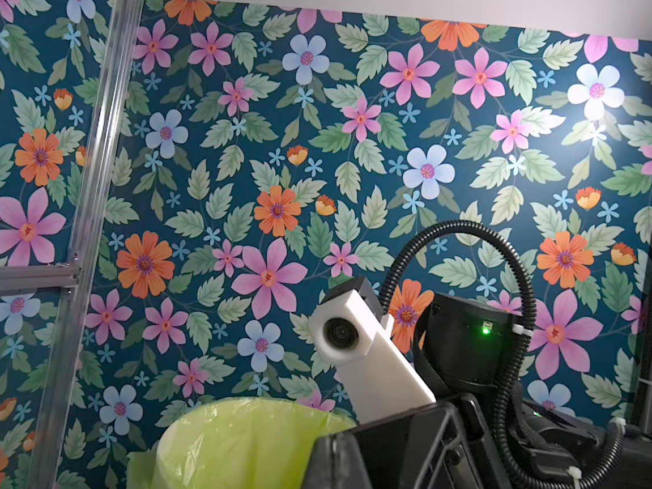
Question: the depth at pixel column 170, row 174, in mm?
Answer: It's about 744mm away.

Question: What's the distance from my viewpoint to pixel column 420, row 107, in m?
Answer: Maybe 0.683m.

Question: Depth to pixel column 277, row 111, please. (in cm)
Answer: I'd estimate 72.3cm.

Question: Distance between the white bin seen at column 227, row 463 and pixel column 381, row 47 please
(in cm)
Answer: It comes to 68.8cm.

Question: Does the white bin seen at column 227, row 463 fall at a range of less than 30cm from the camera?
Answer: no

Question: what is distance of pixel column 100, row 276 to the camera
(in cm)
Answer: It's roughly 75.1cm from the lens.

